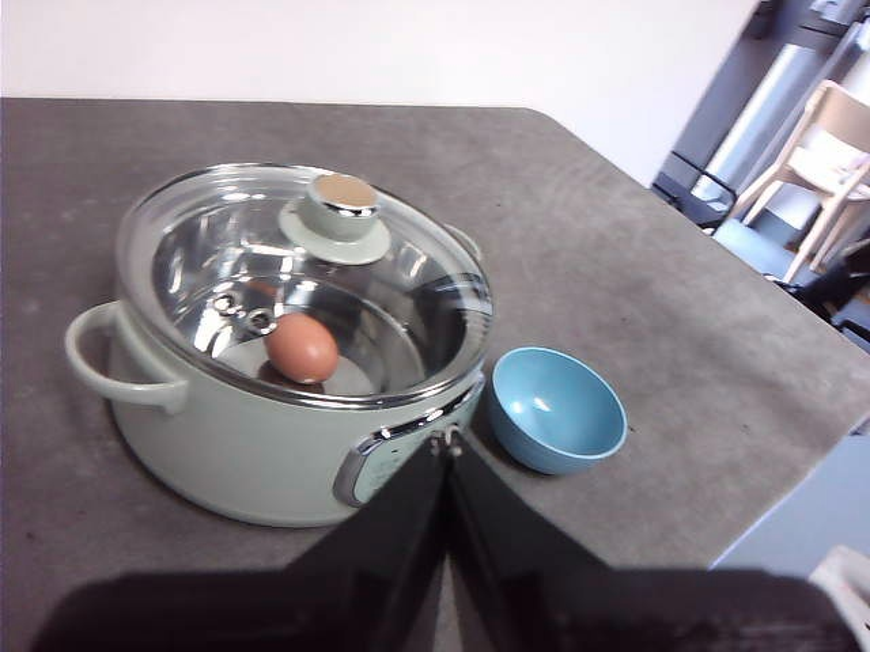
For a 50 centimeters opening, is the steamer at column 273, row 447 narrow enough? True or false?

True.

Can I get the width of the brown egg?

5.0 centimeters.

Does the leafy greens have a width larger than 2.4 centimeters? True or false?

Not in the image.

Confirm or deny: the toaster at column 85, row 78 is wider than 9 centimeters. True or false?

Not in view.

